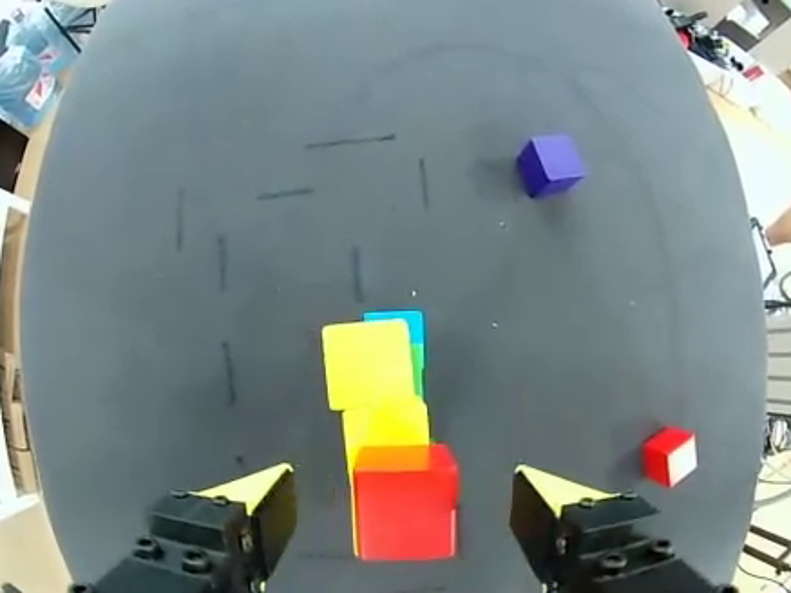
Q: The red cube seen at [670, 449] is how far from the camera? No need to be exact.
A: 20 cm.
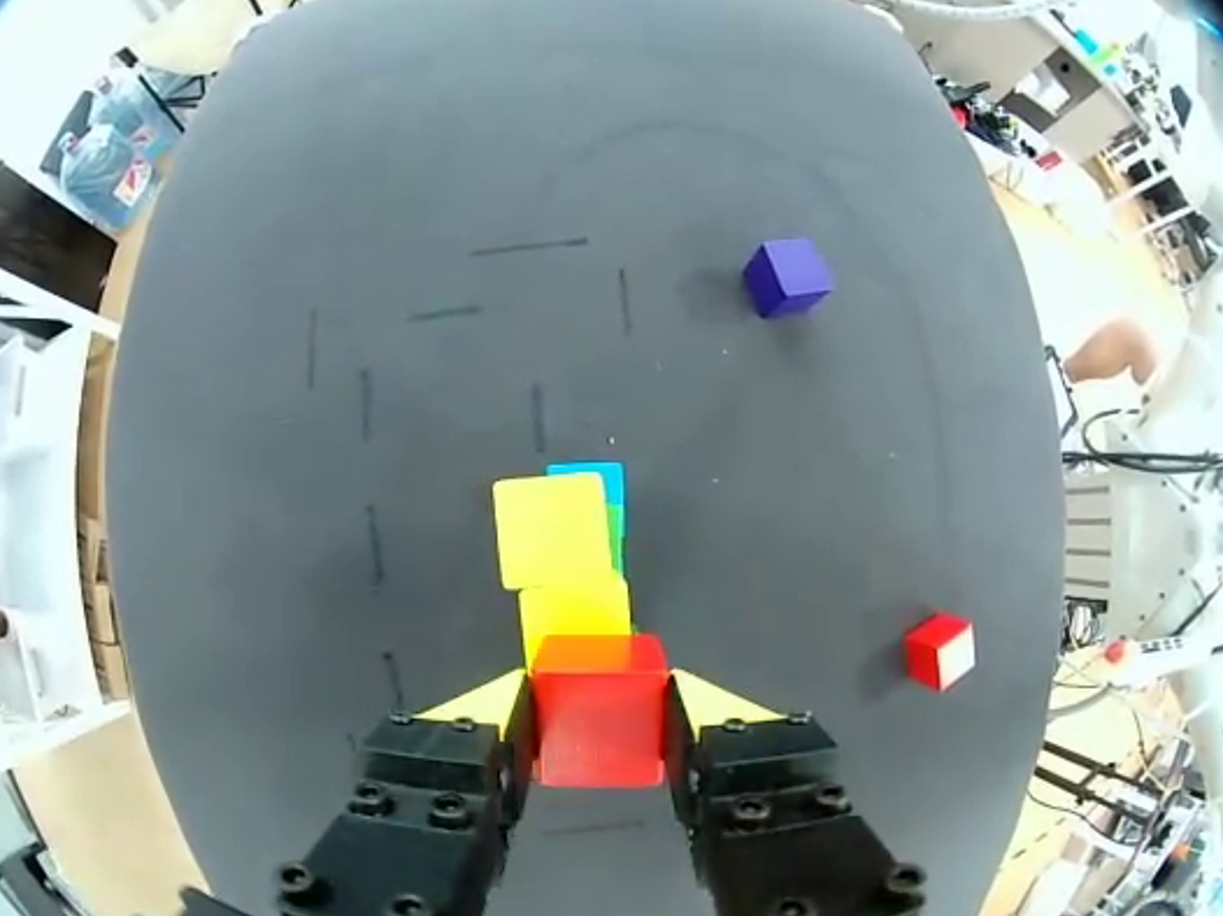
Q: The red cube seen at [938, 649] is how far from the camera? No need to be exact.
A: 20 cm.
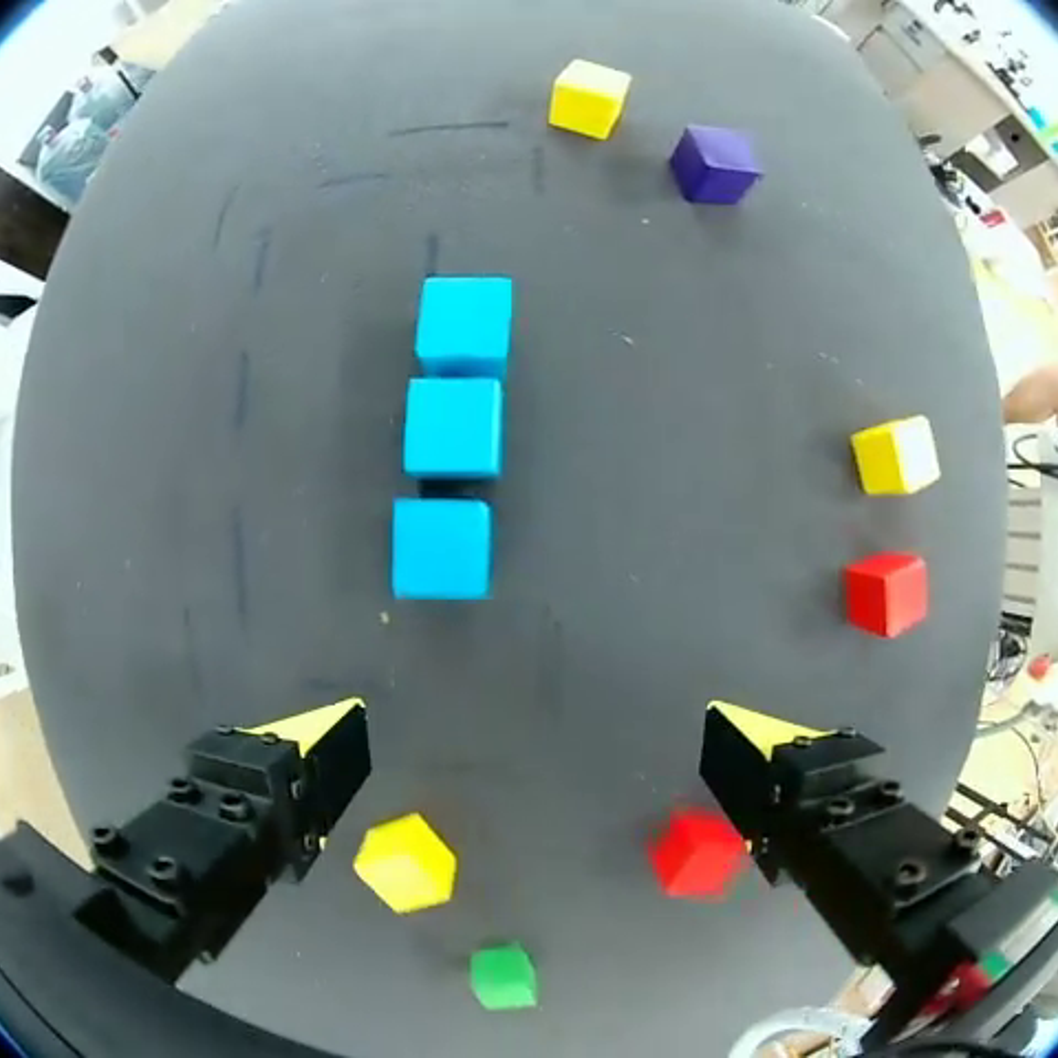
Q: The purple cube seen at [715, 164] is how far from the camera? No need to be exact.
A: 14 cm.
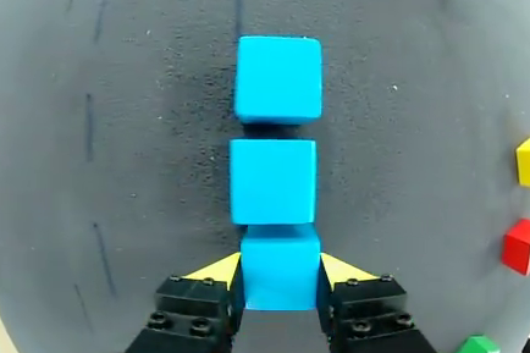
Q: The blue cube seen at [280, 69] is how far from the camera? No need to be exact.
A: 9 cm.
